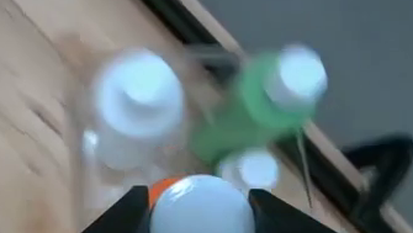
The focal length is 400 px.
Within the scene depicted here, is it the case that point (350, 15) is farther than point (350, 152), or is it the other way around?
point (350, 15)

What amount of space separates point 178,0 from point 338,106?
3.902 ft

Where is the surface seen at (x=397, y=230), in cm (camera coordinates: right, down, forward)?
(17.9, 10.9, 39.5)

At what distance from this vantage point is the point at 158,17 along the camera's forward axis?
39.7 cm

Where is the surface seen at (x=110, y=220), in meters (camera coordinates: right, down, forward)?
(-0.020, 0.021, 0.081)

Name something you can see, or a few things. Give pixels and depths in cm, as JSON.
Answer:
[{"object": "white cap", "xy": [200, 227], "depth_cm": 9.5}]

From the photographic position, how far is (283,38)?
58.65 inches

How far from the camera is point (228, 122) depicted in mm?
272

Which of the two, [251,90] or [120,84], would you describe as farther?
[251,90]

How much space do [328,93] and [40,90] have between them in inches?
49.89

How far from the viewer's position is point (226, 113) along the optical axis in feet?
0.892

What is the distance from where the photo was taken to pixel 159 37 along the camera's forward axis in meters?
0.392

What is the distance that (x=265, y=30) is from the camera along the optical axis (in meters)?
1.482

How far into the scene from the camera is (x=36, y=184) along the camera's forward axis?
0.325m

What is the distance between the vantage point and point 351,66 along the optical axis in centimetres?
153.0

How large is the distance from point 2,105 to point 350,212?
330mm

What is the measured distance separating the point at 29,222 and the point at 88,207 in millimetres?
50

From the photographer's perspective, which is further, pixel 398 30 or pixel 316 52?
pixel 398 30
